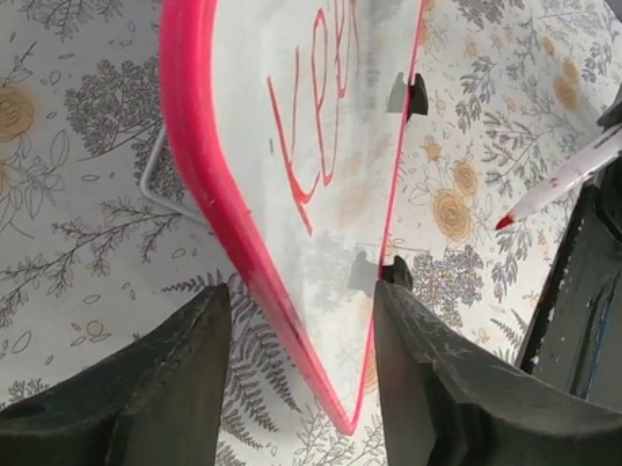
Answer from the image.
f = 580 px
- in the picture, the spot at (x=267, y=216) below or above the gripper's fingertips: above
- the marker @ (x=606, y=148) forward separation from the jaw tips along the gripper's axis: 7.4 cm
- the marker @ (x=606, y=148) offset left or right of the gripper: right by 10.8 cm
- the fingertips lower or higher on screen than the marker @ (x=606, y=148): lower
